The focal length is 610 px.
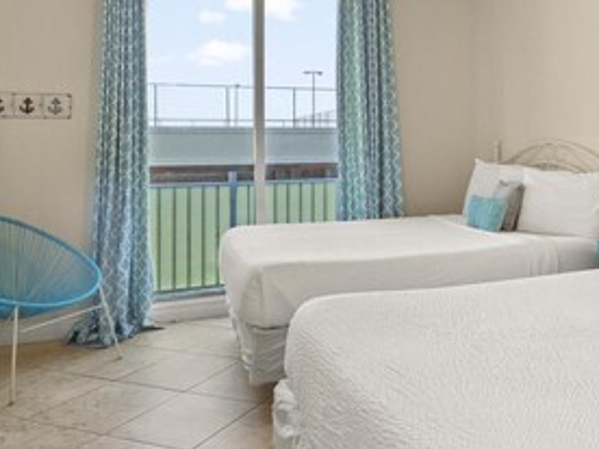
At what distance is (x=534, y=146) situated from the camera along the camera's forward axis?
4049 mm

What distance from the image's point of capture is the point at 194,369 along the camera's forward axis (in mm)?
3762

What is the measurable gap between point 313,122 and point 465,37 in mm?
1437

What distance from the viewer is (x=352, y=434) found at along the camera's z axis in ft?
4.76

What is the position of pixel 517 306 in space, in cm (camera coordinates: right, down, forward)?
(72, 28, 199)

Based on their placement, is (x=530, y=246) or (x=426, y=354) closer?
(x=426, y=354)

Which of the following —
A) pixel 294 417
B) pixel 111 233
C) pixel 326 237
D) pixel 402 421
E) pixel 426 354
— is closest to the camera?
pixel 402 421

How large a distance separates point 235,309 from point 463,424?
7.21ft

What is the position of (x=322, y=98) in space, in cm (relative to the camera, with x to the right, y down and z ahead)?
(19, -98, 479)

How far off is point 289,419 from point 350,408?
0.71 meters

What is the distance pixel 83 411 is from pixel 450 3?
3675 mm

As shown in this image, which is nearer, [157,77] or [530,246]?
[530,246]

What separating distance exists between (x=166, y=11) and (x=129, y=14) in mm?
405

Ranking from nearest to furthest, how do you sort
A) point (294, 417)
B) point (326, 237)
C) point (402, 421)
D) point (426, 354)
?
point (402, 421) < point (426, 354) < point (294, 417) < point (326, 237)

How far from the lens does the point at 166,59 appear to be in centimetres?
460

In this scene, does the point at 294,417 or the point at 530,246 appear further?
the point at 530,246

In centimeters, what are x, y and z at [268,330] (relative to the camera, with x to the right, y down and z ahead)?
(-11, 48, 309)

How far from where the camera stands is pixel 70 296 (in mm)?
4036

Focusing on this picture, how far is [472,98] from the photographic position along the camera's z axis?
4856 mm

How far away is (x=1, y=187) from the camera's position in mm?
4328

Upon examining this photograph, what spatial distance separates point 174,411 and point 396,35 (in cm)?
299

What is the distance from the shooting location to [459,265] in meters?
3.02

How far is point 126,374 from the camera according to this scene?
3790mm
